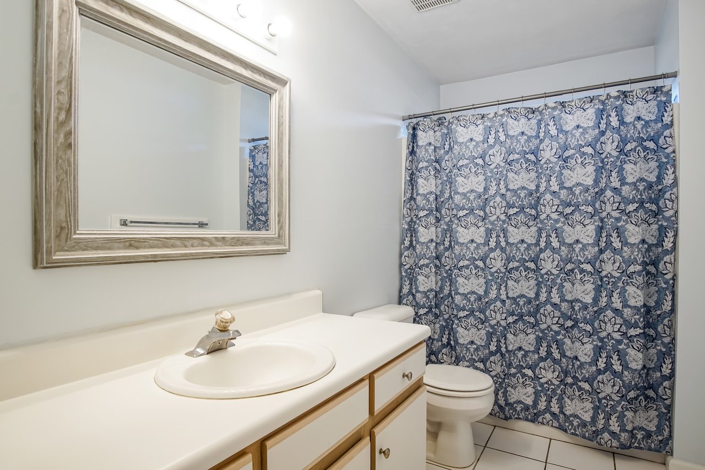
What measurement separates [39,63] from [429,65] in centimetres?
255

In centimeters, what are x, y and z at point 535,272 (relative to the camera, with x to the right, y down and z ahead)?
(104, 21, 229)

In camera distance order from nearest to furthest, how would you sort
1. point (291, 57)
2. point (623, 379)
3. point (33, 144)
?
point (33, 144) → point (291, 57) → point (623, 379)

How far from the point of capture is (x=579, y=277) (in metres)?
2.18

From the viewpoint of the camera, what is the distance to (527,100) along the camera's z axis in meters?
2.29

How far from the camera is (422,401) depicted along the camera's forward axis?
155 centimetres

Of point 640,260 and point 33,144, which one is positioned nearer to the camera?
point 33,144

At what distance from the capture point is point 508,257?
2.35 meters

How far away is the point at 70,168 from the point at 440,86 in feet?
9.78

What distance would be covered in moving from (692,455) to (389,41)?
2.72 meters

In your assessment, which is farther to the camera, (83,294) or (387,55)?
(387,55)

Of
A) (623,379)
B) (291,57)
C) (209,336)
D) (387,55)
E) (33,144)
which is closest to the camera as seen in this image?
(33,144)

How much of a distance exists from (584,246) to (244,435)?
2.04 meters

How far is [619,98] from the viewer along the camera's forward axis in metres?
2.09

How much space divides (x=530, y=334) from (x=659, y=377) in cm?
61

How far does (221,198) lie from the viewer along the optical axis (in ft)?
4.68

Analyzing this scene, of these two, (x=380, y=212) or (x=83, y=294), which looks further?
(x=380, y=212)

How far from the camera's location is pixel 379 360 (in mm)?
1219

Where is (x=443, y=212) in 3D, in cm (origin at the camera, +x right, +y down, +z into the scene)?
(57, -14, 256)

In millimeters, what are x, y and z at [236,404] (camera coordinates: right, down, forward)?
(-249, 362, 864)

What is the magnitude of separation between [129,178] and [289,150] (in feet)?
2.20

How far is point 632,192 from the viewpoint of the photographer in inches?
81.2

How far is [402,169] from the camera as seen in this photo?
2750 mm
